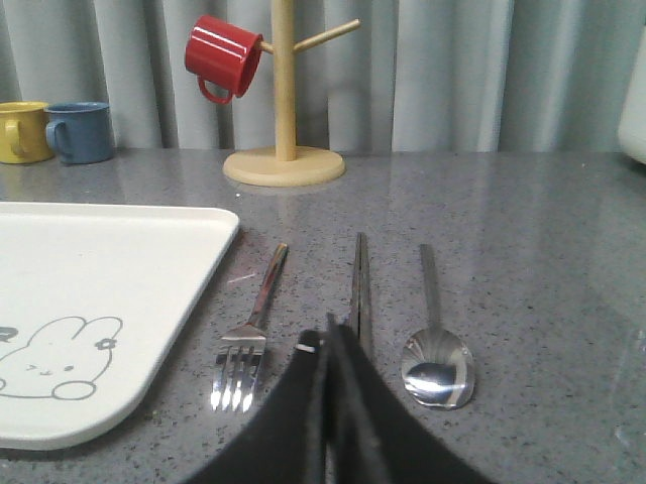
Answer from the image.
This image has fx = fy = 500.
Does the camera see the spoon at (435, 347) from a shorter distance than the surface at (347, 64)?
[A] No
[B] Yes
B
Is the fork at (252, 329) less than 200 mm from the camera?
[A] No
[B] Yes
A
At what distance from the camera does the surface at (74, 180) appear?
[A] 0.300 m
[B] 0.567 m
B
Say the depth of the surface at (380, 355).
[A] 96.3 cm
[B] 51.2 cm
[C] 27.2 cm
C
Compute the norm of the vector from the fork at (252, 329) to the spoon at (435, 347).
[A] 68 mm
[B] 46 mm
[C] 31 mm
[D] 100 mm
D
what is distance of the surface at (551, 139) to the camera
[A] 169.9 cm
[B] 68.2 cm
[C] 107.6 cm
B
